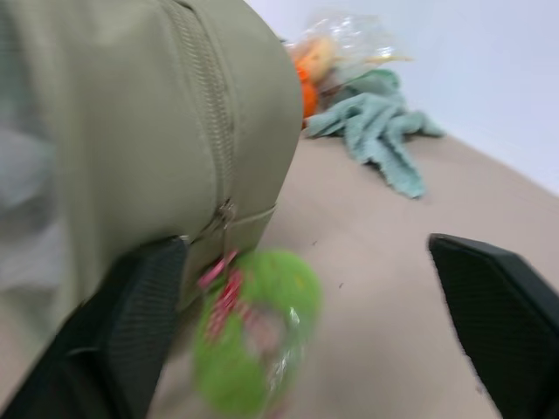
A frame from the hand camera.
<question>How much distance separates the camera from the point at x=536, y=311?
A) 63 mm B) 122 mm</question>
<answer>A)</answer>
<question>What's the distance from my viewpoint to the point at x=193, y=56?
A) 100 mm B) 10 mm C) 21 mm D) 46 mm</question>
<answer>A)</answer>
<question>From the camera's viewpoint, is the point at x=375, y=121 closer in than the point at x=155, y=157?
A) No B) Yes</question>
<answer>A)</answer>
